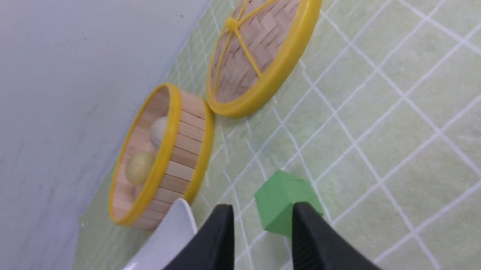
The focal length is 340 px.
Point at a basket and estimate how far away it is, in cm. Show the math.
Position in the image: (181, 183)
Endpoints: (137, 227), (189, 93)
Size in pixels = √((189 − 137)² + (227 − 93)²) = 144 px
True size ≈ 17.1 cm
Depth = focal length × true size ÷ size in pixels = 340 × 17.1 ÷ 144 = 40.4 cm
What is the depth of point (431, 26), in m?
0.216
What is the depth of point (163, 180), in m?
0.365
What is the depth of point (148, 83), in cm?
69.3
